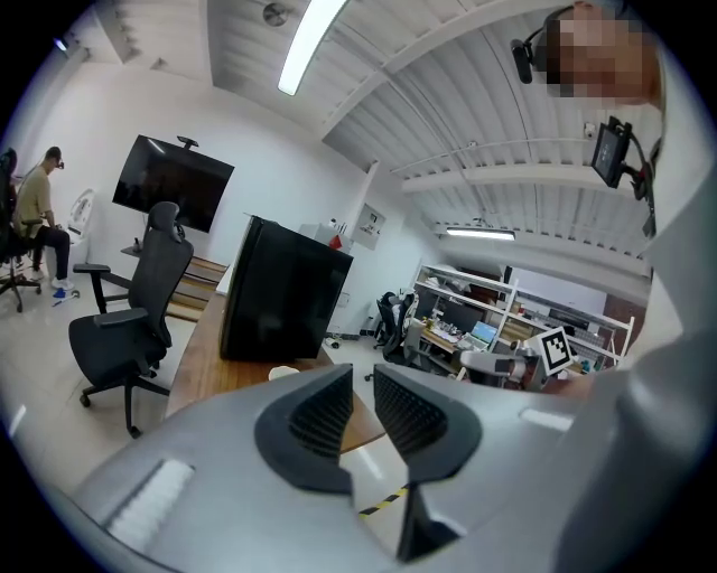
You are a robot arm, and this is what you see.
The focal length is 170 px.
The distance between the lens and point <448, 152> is 138.5 cm.
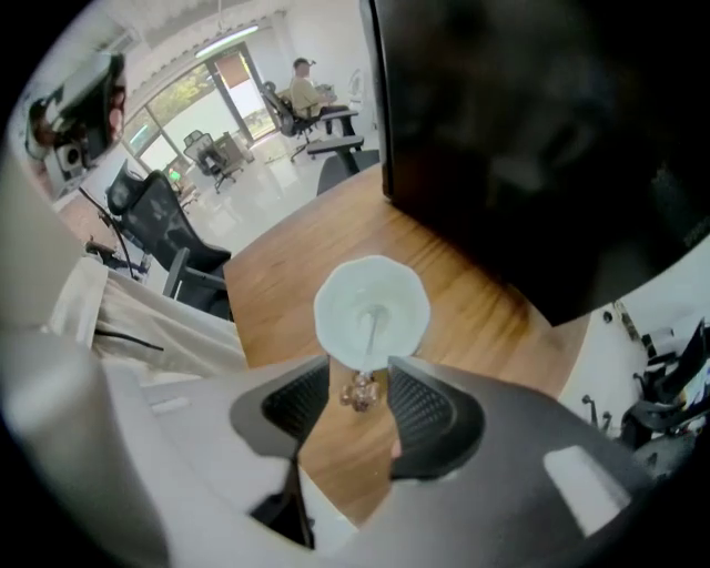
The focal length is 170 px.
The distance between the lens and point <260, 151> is 289.3 cm.
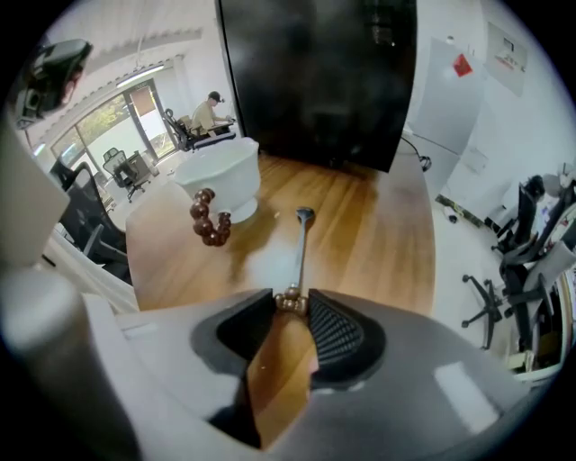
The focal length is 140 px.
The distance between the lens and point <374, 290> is 11.4 cm.
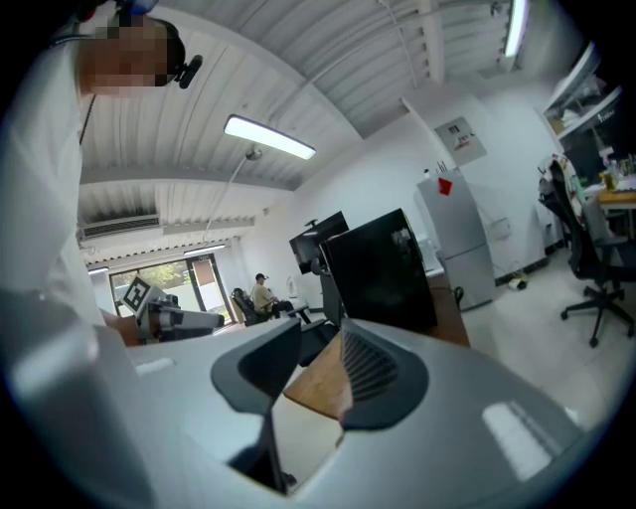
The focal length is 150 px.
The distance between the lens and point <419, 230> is 179.3 cm.
